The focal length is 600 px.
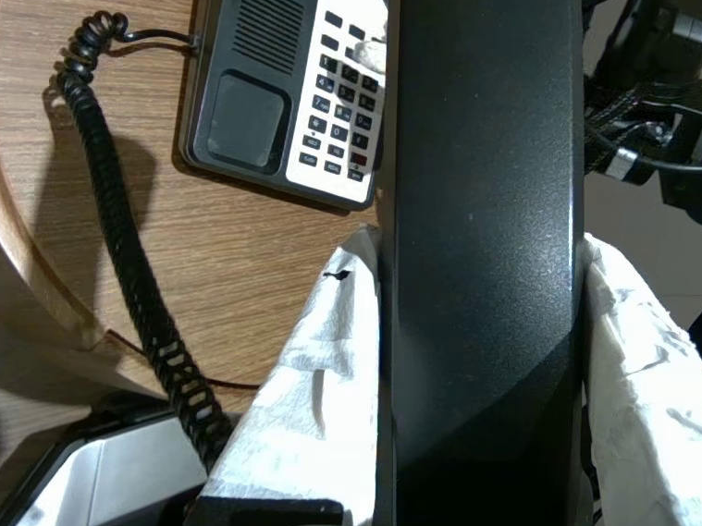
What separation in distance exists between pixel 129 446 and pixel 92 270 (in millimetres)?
418

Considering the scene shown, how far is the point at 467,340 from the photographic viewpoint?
0.097 meters

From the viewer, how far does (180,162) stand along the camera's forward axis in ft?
1.400

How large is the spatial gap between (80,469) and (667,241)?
80.2 cm

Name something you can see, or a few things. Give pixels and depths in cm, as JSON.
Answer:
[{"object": "phone handset", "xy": [484, 216], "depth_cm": 9.9}]

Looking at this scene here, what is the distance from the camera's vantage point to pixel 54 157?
367mm

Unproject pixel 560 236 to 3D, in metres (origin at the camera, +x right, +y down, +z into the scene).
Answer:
(0.035, -0.004, 0.095)

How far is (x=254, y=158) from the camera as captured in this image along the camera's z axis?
423 millimetres

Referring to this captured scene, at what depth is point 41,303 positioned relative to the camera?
0.350 metres

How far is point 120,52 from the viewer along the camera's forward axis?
0.408 meters

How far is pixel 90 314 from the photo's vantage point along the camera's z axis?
367 mm

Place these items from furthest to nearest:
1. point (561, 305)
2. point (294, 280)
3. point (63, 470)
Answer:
point (63, 470) → point (294, 280) → point (561, 305)

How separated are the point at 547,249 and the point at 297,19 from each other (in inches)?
14.93

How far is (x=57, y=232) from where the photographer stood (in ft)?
1.192

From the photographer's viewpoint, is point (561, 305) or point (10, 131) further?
point (10, 131)

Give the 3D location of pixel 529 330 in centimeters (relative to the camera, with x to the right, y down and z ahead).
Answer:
(3.0, 1.1, 9.6)

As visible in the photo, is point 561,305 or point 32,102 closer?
point 561,305

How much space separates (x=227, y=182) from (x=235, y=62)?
0.085 metres
